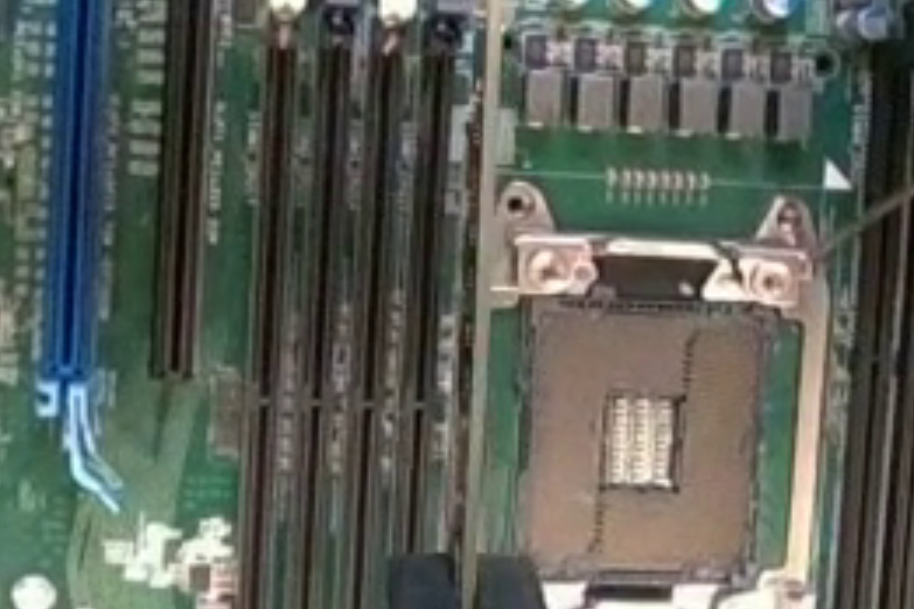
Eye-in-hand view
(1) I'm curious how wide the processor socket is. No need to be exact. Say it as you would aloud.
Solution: five centimetres
